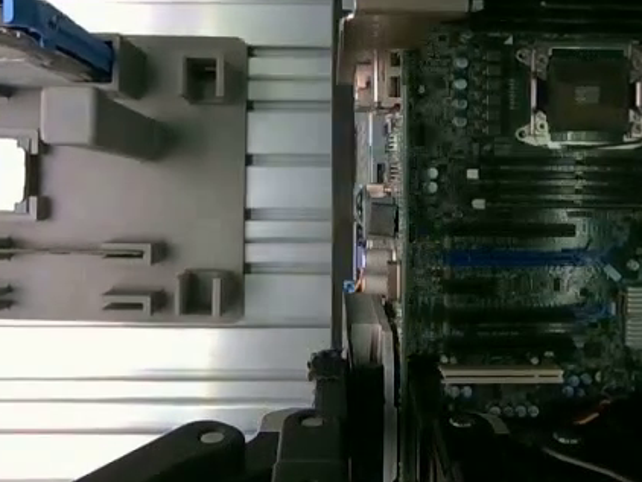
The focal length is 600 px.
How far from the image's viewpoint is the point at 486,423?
4.50 inches

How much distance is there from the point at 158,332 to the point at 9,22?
24.3 cm

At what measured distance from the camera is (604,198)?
0.416 meters

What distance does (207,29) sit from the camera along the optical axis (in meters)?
0.431

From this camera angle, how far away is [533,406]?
428mm

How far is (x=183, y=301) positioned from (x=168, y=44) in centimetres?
18.4

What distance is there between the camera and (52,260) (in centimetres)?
43.9

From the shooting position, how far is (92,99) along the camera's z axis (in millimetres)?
292

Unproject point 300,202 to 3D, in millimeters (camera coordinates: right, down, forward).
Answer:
(-15, -28, 439)

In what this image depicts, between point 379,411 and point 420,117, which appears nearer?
point 379,411

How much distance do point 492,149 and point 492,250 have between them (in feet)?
0.232

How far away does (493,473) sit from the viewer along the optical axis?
9.5 cm

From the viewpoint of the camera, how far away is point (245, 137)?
1.428ft

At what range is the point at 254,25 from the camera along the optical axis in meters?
0.429

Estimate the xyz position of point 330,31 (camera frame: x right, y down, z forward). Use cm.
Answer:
(0.7, -15.3, 42.8)

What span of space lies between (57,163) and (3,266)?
0.277 ft

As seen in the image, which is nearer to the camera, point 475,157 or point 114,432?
point 475,157

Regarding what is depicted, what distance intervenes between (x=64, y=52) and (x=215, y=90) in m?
0.108

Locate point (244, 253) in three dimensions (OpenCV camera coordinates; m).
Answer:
(-0.056, 0.008, 0.443)

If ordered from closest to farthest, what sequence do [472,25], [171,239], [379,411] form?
1. [379,411]
2. [472,25]
3. [171,239]

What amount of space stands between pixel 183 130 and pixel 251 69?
0.067m

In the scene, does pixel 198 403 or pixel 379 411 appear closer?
pixel 379 411

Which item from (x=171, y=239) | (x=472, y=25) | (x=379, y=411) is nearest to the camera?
(x=379, y=411)
